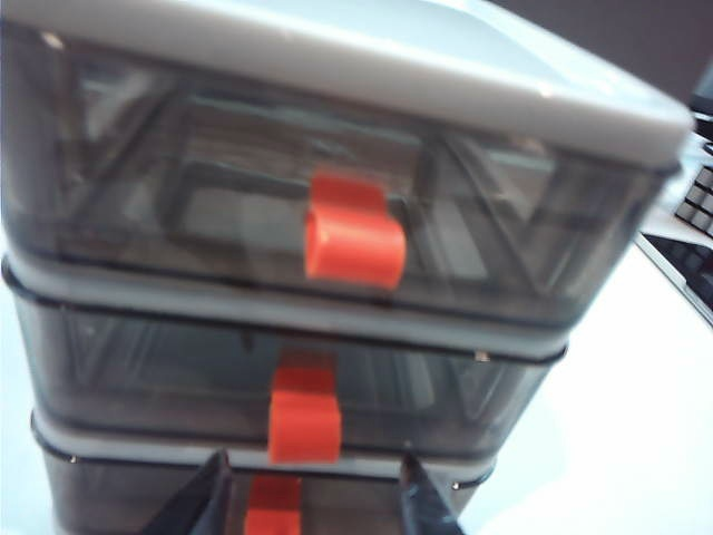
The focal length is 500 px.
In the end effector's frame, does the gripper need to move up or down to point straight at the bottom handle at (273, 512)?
down
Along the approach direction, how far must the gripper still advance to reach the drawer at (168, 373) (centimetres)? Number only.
3.0
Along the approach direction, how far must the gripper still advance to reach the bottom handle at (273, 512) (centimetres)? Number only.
3.0
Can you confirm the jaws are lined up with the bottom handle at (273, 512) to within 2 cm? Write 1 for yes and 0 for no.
0
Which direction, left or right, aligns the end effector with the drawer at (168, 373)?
left
